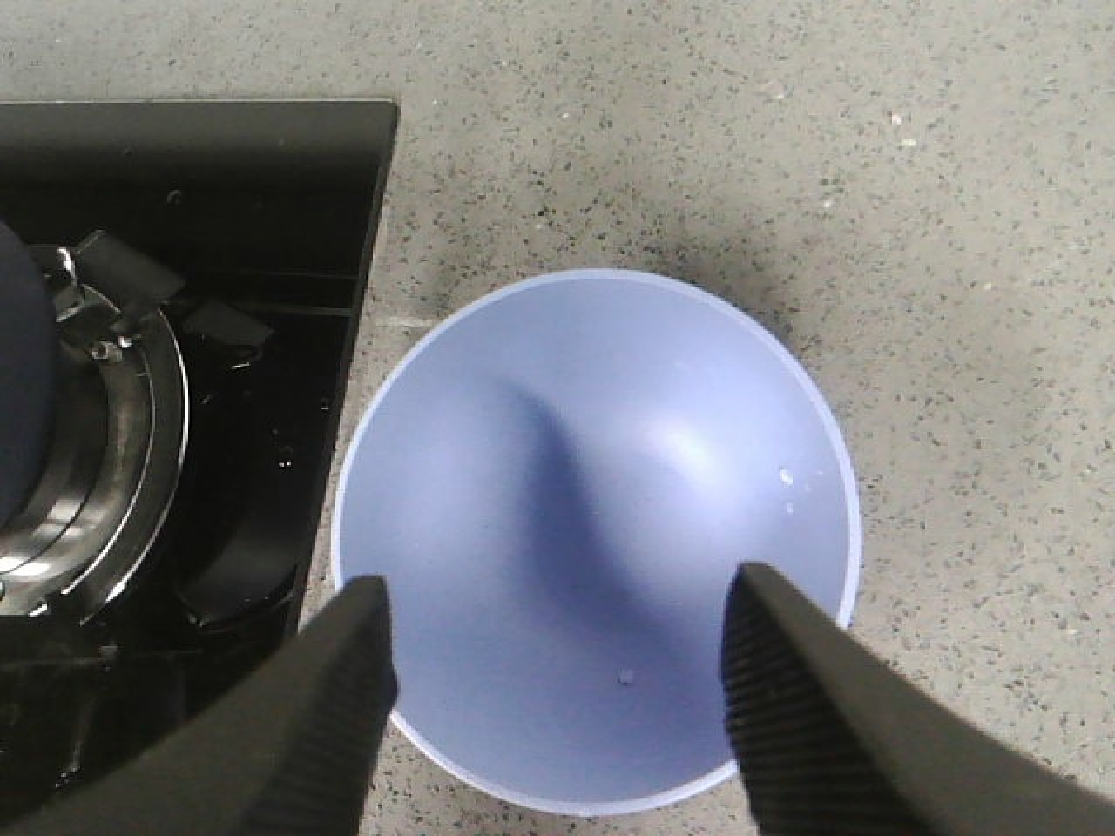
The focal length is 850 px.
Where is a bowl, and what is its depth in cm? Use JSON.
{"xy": [598, 439], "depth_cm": 30.2}
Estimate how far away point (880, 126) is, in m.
0.319
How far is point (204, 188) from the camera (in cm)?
38.2
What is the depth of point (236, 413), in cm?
34.9
